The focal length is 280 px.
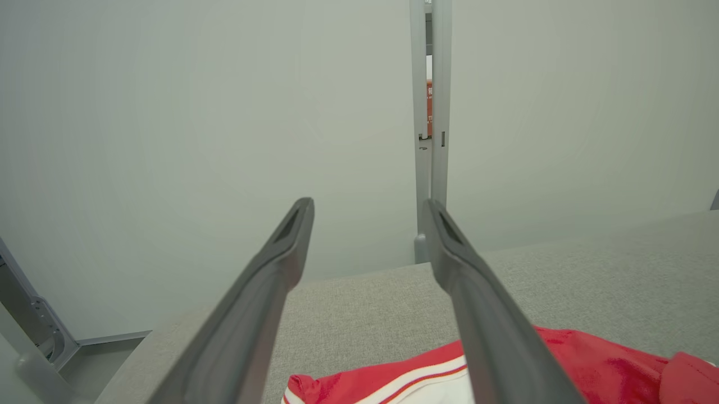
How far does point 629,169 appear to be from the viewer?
0.711m

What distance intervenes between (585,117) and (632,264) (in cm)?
43.2

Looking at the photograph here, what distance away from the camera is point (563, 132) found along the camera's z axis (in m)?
0.646

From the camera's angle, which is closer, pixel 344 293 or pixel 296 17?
pixel 344 293

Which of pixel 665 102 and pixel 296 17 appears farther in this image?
pixel 665 102

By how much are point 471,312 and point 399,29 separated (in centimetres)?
58.4

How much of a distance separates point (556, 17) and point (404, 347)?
2.283 ft

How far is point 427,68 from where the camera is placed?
570 millimetres

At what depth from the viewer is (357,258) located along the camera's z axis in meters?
0.704

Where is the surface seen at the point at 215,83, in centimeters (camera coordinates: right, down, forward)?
(-27.7, -21.2, 52.3)

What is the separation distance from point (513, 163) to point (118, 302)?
104.2cm

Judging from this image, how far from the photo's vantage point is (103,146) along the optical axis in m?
0.533

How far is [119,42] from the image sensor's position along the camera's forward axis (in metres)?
0.476

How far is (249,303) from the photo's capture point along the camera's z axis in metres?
0.065

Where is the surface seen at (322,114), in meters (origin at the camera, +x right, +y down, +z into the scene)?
(-0.076, -0.164, 0.568)

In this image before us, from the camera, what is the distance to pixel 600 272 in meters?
0.350

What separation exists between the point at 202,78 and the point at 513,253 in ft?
2.075

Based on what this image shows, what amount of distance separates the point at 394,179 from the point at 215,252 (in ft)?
1.502

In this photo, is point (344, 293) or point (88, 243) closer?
point (344, 293)

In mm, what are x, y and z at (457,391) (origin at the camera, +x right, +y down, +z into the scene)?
(84, 171, 230)

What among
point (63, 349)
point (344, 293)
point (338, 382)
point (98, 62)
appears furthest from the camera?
point (63, 349)

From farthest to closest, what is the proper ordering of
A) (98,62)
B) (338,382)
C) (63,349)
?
1. (63,349)
2. (98,62)
3. (338,382)

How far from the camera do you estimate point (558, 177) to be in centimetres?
69.0
